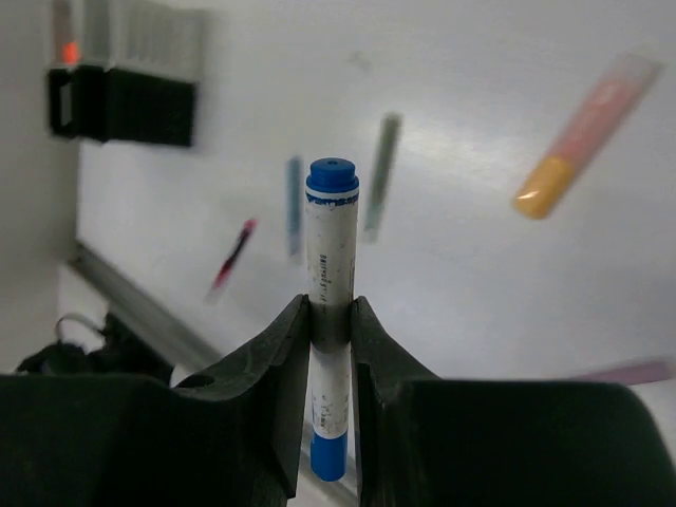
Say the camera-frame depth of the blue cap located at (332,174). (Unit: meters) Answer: Estimated at 0.114 m.
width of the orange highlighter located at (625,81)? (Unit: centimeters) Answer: 2.6 cm or so.
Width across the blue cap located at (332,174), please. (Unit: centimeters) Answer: Just about 1.3 cm.
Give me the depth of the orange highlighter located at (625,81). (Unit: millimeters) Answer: Its depth is about 261 mm.
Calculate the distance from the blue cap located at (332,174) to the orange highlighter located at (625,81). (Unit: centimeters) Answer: 24.9 cm
